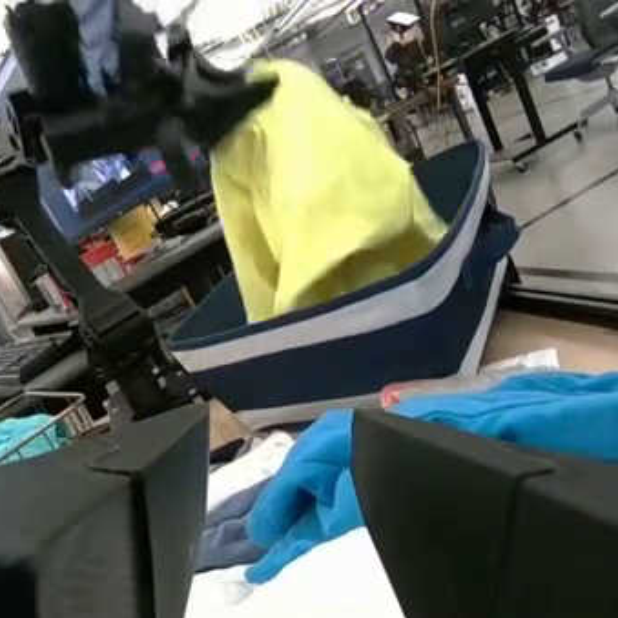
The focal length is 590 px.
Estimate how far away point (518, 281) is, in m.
0.613
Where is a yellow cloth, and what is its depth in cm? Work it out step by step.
Pixel: (330, 221)
Edge pixels: (218, 204), (393, 152)
Size in pixels = sqrt((393 - 218)**2 + (204 - 152)**2) = 183 px
Actual size ~ 15.7 cm
Distance = focal length * actual size / size in pixels = 590 * 15.7 / 183 = 50.6 cm
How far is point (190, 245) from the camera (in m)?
1.273
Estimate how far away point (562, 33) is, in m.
4.351
